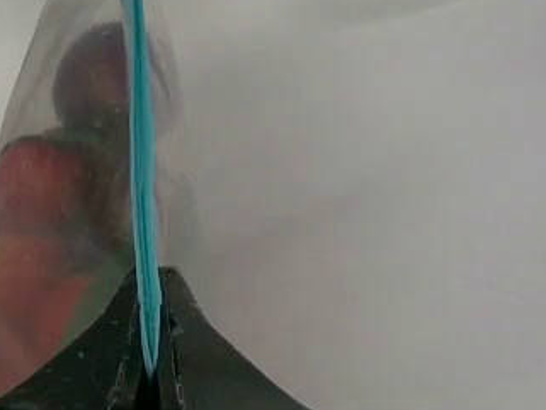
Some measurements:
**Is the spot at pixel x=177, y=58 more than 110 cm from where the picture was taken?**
nope

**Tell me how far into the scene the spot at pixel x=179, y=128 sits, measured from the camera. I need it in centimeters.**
47.6 cm

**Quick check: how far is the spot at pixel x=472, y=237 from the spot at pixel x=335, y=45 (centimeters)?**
17.6 cm

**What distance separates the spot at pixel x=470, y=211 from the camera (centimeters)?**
51.9 cm

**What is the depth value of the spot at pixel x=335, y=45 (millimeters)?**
528 mm

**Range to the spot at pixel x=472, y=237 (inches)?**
20.2 in

